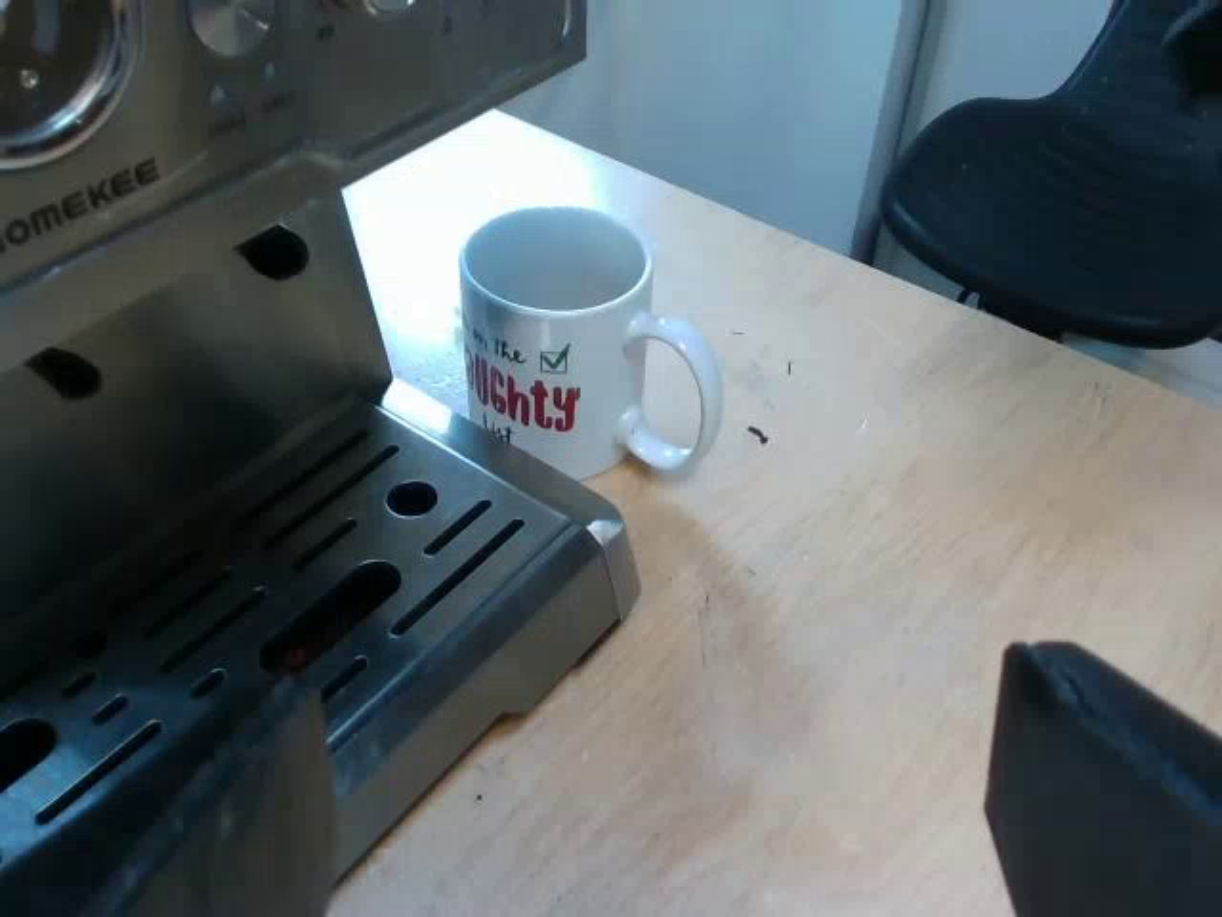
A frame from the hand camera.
Planning a pinch grasp: is the white mug narrower than the 5 cm finger gap?
no
Could you check which is nearer to the camera, the espresso machine or the wooden bench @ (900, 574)? Reply in plain English.
The espresso machine is closest.
Of the white mug and the steel drip tray, which one is farther from the camera? Reply in plain English.
I'd go with the white mug.
